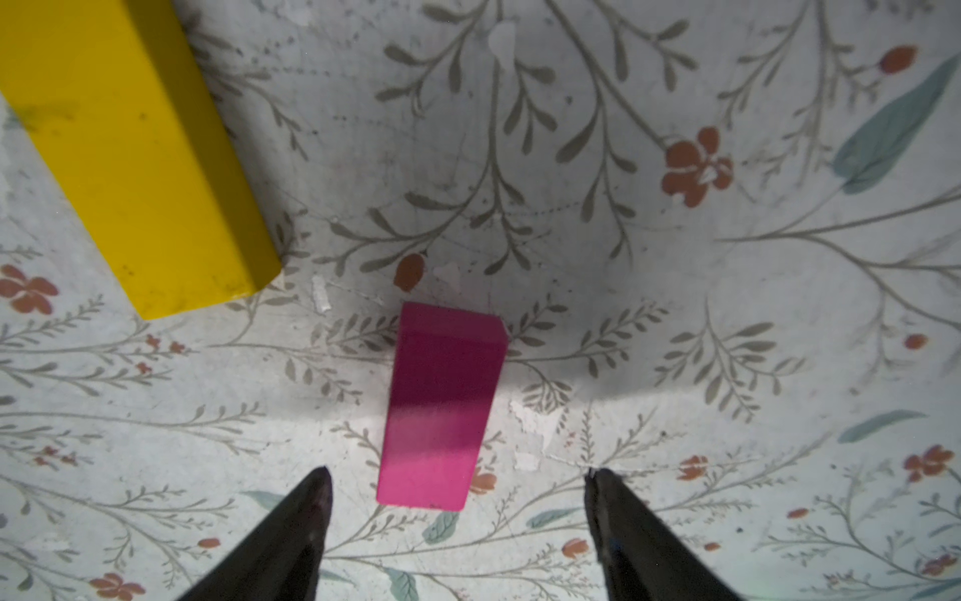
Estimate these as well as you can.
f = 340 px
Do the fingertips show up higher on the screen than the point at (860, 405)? no
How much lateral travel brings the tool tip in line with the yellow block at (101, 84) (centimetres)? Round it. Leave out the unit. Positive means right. -7
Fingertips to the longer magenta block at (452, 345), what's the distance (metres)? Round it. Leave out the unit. 0.04
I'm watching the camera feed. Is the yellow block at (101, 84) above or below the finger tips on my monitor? above
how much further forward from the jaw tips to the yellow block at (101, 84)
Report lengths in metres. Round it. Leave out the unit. 0.01
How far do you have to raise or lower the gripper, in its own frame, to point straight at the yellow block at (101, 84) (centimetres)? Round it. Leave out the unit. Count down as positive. -9
